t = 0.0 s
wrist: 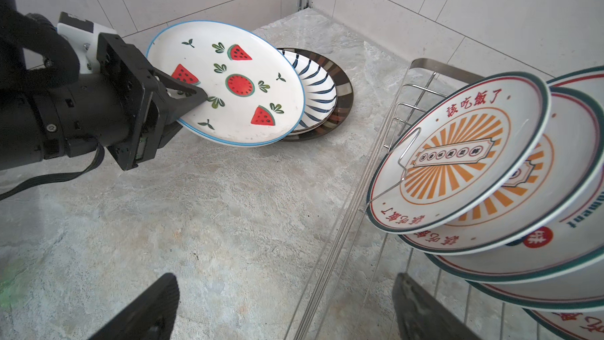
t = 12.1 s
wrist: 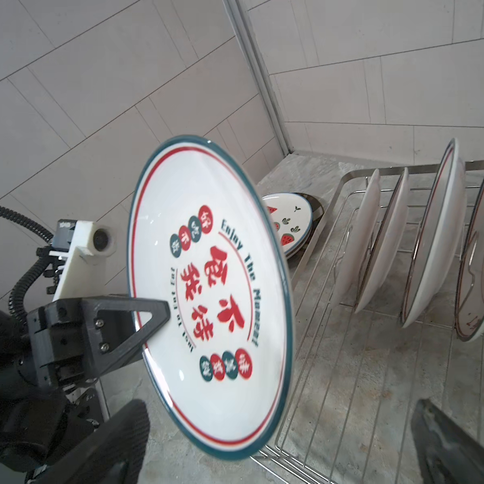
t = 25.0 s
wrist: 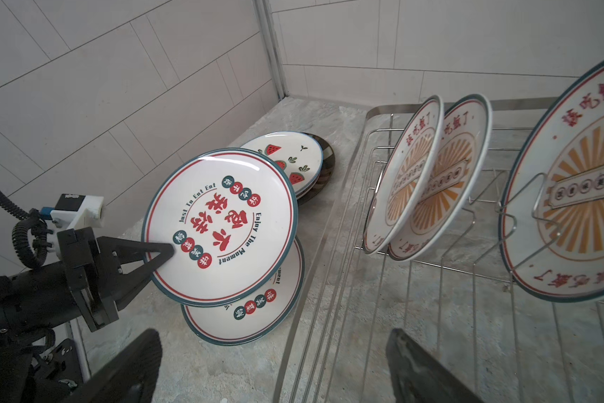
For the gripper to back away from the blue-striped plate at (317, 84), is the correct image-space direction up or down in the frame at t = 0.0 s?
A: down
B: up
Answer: A: down
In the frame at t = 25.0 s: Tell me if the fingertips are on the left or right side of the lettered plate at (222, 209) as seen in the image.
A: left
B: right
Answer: B: right
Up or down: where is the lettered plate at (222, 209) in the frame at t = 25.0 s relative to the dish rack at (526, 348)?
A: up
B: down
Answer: A: up
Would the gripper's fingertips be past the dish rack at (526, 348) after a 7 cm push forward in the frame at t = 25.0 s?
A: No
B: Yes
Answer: A: No
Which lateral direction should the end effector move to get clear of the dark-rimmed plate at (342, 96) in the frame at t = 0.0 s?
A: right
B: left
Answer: B: left
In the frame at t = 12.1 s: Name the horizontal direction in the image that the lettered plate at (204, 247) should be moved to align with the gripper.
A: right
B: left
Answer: A: right
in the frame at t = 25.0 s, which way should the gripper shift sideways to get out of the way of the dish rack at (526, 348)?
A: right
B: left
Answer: B: left
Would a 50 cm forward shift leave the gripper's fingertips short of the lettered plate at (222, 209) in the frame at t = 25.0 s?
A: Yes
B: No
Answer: B: No
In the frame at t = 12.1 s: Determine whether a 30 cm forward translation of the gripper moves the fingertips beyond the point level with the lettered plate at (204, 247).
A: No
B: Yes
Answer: B: Yes
